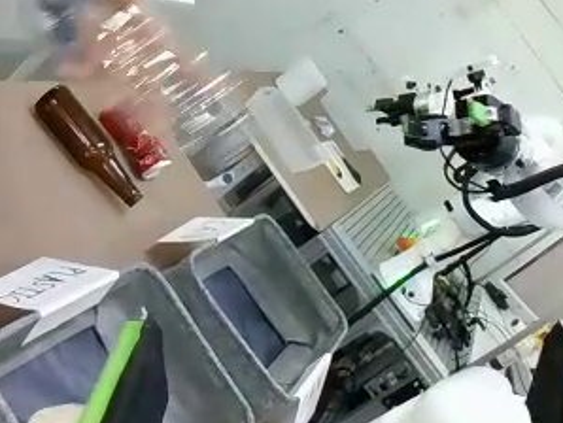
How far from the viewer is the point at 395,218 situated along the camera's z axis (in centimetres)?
256.8

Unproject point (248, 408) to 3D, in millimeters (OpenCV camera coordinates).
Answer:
(-37, 217, 733)

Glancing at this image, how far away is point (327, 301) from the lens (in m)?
1.041

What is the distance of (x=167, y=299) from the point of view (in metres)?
0.734

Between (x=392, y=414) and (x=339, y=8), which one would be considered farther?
(x=339, y=8)

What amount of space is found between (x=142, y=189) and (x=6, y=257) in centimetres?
32.5

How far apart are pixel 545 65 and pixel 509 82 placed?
0.196 m

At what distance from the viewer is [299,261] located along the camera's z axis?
104.6 centimetres

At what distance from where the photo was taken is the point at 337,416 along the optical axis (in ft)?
7.475

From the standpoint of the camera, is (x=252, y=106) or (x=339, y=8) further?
(x=339, y=8)

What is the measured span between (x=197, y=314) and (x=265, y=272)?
27.7cm

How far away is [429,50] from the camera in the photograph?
10.681ft

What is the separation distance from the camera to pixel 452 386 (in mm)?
914

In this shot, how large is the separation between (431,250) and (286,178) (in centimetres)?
50.7

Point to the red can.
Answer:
(135, 140)

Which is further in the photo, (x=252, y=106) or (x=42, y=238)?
(x=252, y=106)

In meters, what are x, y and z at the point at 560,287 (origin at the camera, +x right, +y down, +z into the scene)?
(1.125, 0.319, 2.616)

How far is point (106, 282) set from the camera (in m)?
0.662
